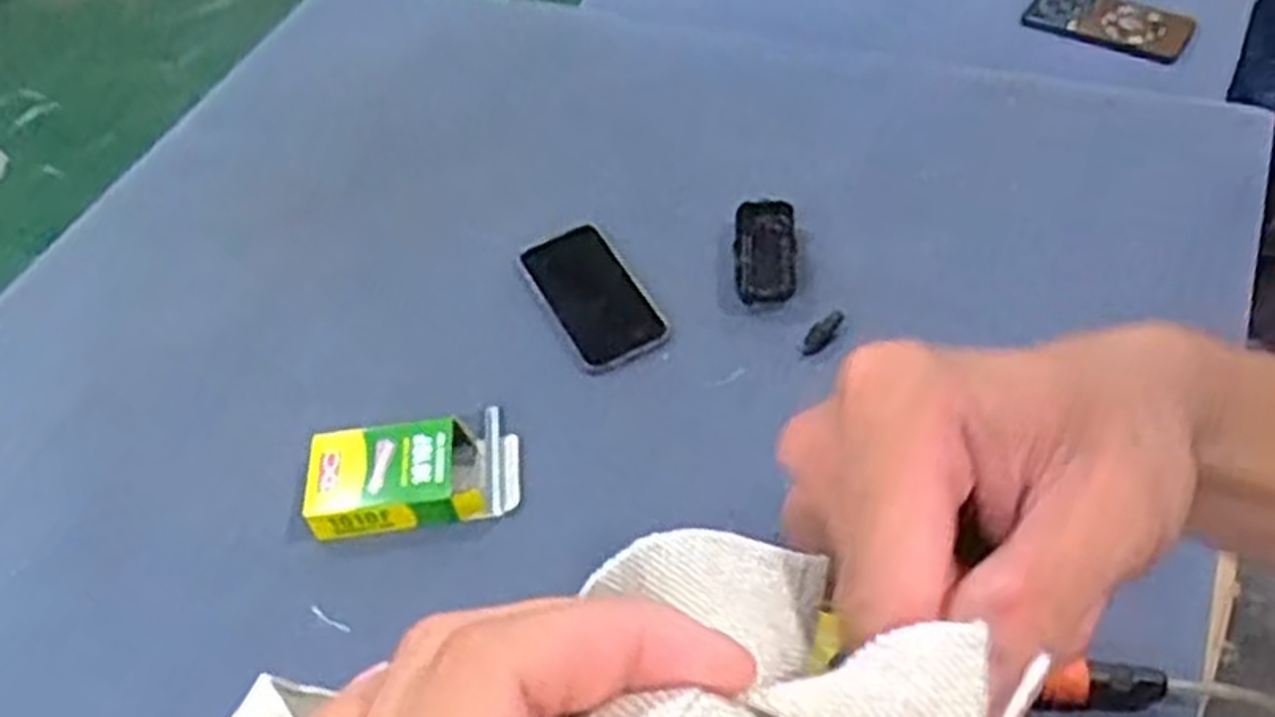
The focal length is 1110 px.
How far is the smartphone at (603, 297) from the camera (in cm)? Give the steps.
Edge pixels: (553, 236), (632, 360)
Actual size parallel to the image plane ≈ 12.5 cm
Size in pixels = √((632 - 553)² + (360 - 236)²) = 147 px
Distance = focal length · actual size / size in pixels = 1110 · 12.5 / 147 = 94.4 cm
